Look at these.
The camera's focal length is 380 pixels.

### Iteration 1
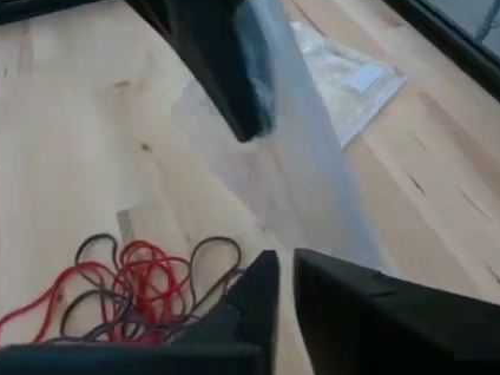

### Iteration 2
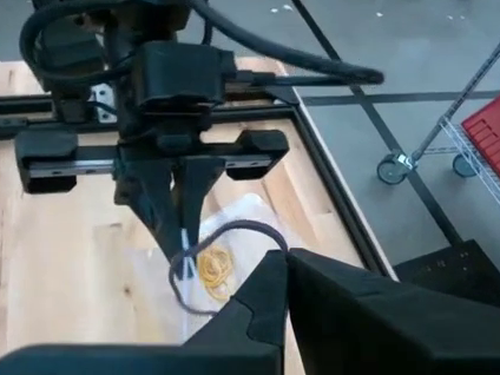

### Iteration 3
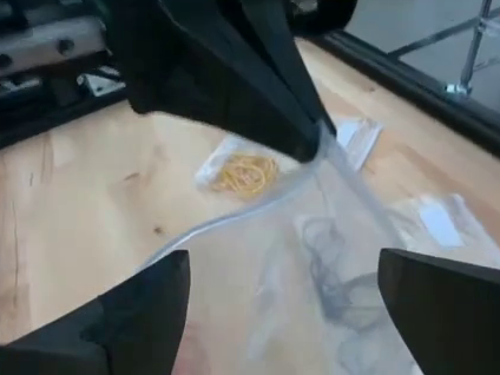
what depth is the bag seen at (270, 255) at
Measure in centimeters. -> 33.1 centimeters.
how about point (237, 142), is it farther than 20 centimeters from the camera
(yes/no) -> Yes.
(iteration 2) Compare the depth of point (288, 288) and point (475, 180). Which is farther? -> Point (475, 180).
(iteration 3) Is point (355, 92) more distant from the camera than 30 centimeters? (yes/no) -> Yes.
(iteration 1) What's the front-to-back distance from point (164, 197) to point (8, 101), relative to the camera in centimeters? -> 7.5 centimeters.
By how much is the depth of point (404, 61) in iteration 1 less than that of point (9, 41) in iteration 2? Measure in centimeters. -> 136.2 centimeters.
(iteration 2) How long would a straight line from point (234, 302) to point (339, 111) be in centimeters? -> 195.4 centimeters.
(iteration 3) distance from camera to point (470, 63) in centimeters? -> 132.9 centimeters.
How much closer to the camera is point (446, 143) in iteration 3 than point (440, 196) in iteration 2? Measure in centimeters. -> 129.9 centimeters.
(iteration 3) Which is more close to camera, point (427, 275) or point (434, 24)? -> Point (427, 275).
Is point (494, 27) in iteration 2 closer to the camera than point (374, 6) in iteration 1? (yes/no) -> No.
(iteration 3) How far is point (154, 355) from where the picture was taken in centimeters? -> 8.0 centimeters.
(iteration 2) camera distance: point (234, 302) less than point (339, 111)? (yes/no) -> Yes.
